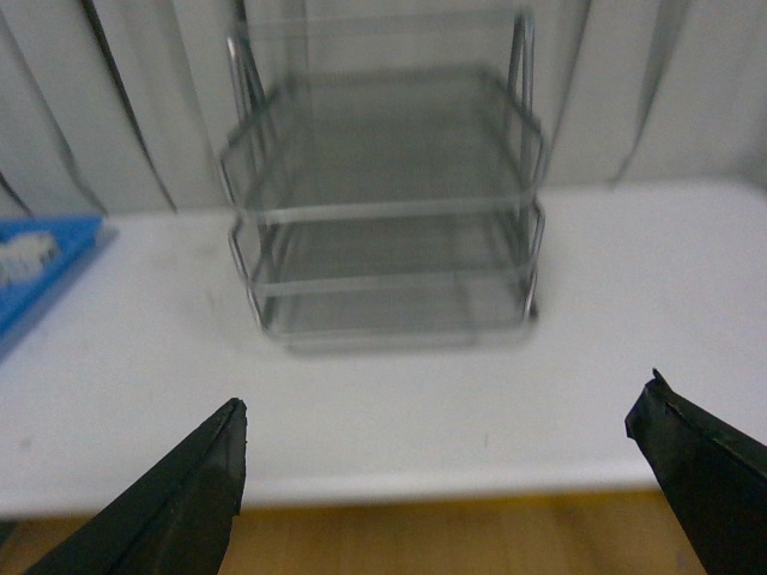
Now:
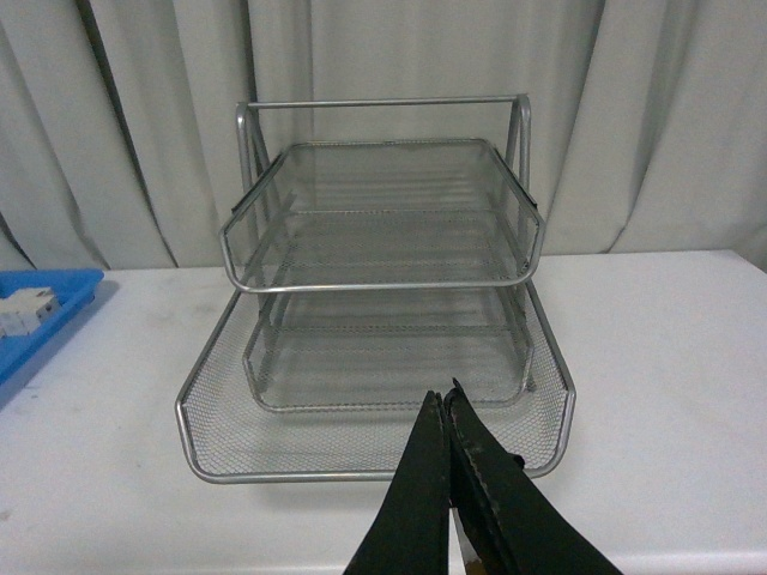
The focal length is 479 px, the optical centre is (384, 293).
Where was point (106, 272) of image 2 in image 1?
[104, 217]
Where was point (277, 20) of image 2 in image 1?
out of view
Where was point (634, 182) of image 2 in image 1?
[640, 109]
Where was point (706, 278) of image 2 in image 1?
[712, 207]
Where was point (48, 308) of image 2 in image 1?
[49, 252]
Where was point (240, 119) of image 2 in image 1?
[231, 49]
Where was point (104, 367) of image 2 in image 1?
[111, 307]
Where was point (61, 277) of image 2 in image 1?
[61, 223]
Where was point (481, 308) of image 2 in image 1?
[483, 237]
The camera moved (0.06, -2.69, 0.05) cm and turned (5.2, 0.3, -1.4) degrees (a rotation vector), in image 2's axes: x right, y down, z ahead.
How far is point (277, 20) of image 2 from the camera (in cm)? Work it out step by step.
In image 1: out of view, so can't triangulate
Depth by eye ≈ 54.7 cm
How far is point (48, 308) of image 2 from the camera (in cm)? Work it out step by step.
In image 1: (49, 252)
Lens distortion: small
With the camera's turn undone = (49, 252) rotated by (-5.2, -0.3, 1.4) degrees = (47, 287)
Disparity in y = 287 - 308 = -21 px
Pixels from centre = 287 - 293 = -6 px
Depth = (focal length · move down - pixels from centre · move ahead) / disparity = (479 · (-2.69) - (-6) · 0.05) / (-21) = (-1288.51 - (-0.3)) / (-21) = -1288.21 / (-21) = 61.3 cm
